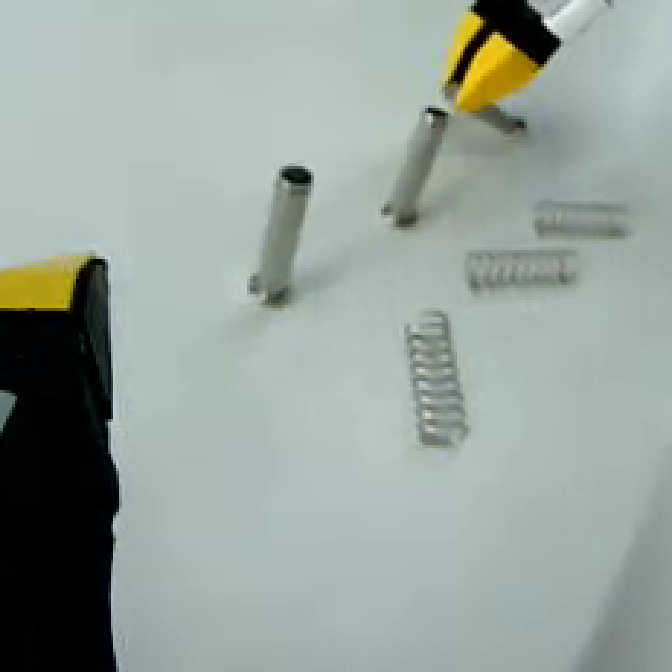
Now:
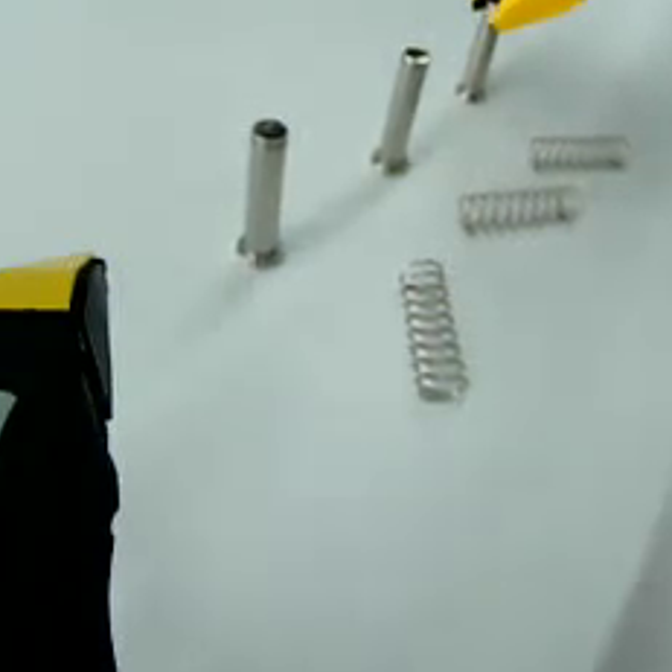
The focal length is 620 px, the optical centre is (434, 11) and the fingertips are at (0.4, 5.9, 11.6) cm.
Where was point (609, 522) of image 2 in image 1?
[594, 566]
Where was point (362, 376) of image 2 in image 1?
[364, 420]
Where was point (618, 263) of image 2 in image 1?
[614, 325]
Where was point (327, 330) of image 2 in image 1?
[333, 372]
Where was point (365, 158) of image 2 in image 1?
[376, 210]
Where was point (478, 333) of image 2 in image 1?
[480, 383]
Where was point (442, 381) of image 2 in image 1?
[443, 427]
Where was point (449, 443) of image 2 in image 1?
[446, 487]
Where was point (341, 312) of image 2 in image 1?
[348, 356]
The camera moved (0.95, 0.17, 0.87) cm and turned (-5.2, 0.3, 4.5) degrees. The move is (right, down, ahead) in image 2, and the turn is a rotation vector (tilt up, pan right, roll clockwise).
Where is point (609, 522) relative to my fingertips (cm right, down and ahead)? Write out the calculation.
In image 1: (594, 566)
Lens distortion: too large to triangulate
Estimated depth ≈ 13.2 cm
Right of the camera ≈ 5.2 cm
Down from the camera ≈ 15.3 cm
From the fingertips = (right, down, depth) - fingertips = (5.2, 15.3, 13.2) - (0.4, 5.9, 11.6) = (4.8, 9.4, 1.6) cm
Between the fingers? no
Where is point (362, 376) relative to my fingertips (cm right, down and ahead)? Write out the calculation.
In image 1: (364, 420)
Lens distortion: too large to triangulate
Estimated depth ≈ 16.9 cm
Right of the camera ≈ -2.3 cm
Down from the camera ≈ 11.5 cm
From the fingertips = (right, down, depth) - fingertips = (-2.3, 11.5, 16.9) - (0.4, 5.9, 11.6) = (-2.7, 5.6, 5.3) cm
Between the fingers? no
